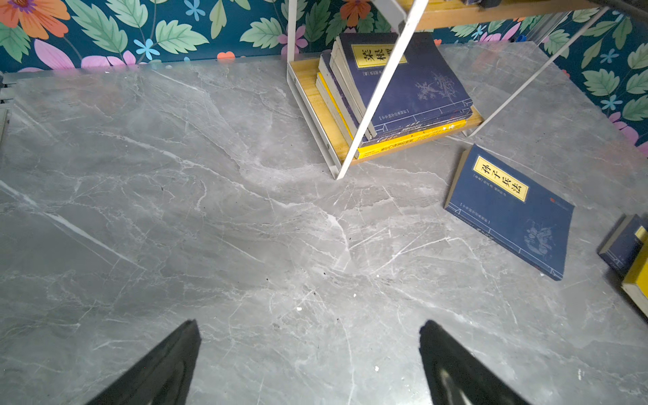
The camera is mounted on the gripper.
**Question:** which direction should the gripper slide sideways so it gets farther from the yellow label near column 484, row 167?
**Answer:** left

**Question:** Using the wrist camera's axes, express the position of the yellow label near column 484, row 167 relative to the navy book near column 426, row 93 as left/right, up/down and forward/back distances. (Unit: cm) Count left and up and forward as positive.
**Answer:** -13.0, -8.9, 6.1

